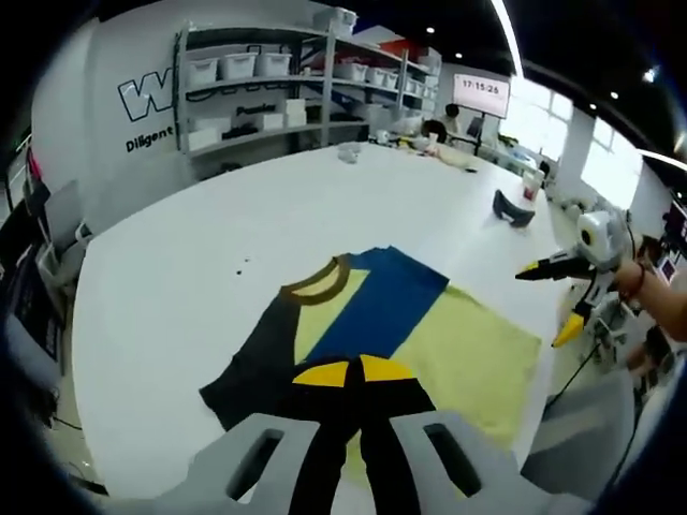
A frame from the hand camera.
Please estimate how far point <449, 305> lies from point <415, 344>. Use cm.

11.1 cm.

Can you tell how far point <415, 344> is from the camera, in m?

0.312 m.

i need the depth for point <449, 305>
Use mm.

375 mm.

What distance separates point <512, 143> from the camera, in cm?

264.8 cm.

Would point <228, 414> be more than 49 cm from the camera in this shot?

No.

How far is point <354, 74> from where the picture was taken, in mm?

2166 mm.

